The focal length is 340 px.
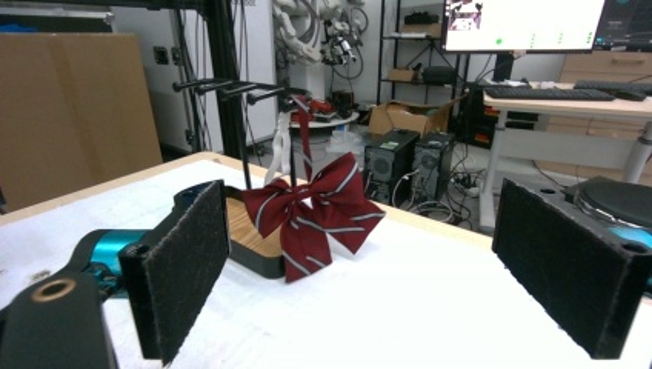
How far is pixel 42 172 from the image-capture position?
1564mm

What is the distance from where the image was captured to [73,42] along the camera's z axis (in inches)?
60.12

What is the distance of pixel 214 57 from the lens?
1.360 meters

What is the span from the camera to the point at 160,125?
2357 mm

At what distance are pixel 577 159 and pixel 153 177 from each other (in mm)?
1851

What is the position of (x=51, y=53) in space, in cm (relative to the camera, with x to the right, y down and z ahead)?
(-122.3, -58.3, 147.9)

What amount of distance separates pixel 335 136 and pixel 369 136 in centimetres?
33.5

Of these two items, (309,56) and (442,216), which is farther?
(309,56)

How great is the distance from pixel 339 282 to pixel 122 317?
0.215 metres

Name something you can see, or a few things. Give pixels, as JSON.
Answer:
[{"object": "striped bow", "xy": [311, 206]}]

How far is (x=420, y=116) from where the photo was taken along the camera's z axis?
2.476m

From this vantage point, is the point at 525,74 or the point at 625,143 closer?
the point at 625,143

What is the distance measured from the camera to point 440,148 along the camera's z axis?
1733 mm

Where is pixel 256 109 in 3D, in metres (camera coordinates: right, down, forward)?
(-0.516, -0.545, 2.464)

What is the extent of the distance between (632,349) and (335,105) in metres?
3.141

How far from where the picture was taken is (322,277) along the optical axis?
0.367 meters

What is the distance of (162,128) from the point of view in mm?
2366

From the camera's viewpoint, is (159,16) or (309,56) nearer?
(159,16)
